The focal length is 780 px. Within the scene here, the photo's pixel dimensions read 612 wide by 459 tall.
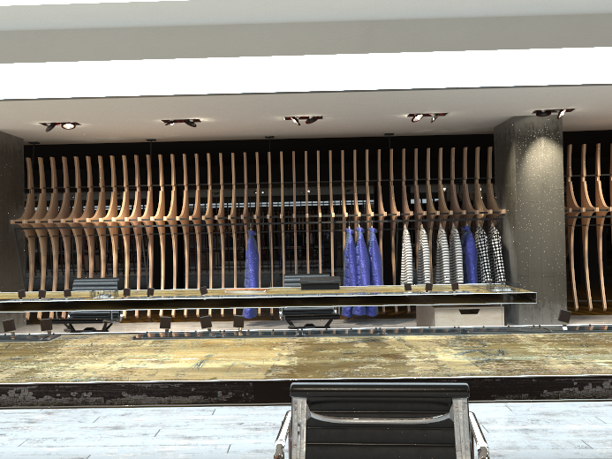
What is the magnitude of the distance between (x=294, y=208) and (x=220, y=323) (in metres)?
2.01

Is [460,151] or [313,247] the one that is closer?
[460,151]

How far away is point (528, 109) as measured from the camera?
996cm

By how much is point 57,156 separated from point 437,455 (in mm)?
14359

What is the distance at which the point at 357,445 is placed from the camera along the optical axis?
2181 millimetres

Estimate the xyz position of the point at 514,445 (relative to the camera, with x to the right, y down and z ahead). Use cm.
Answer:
(122, 126, 464)

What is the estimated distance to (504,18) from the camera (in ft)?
18.2

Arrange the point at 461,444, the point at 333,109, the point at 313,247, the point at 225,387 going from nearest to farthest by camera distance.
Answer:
the point at 461,444 → the point at 225,387 → the point at 333,109 → the point at 313,247

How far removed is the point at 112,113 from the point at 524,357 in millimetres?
7267

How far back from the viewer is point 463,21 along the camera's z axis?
5.56 metres

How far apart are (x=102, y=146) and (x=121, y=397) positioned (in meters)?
11.7

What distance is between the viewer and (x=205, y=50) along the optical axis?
18.2 feet

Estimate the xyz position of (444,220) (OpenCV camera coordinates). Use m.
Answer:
(1.95, -0.13, 11.11)

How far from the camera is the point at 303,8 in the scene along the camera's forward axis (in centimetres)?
521

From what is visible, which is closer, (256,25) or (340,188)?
(256,25)

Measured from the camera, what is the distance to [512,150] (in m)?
10.5

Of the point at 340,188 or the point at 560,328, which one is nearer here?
the point at 560,328

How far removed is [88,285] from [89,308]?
4.57 ft

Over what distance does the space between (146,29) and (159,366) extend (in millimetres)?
3191

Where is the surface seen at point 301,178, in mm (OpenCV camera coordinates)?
(-106, -1181, 18195)

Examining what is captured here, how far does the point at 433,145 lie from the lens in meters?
14.9

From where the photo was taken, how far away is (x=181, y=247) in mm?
18587

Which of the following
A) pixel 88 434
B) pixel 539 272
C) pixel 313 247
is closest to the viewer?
pixel 88 434
